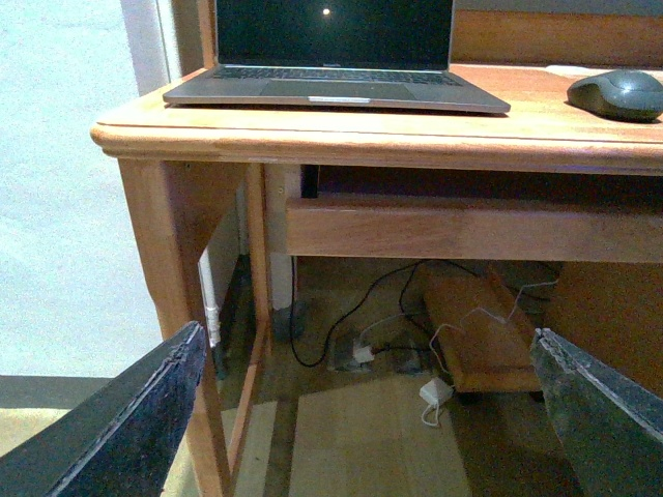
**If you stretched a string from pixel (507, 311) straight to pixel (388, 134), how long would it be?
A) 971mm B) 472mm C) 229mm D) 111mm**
A)

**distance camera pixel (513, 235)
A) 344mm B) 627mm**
A)

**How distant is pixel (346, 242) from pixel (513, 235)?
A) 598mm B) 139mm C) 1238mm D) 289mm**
B)

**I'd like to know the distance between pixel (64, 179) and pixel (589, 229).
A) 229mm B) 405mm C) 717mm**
C)

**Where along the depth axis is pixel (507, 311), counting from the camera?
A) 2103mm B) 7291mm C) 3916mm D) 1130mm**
D)

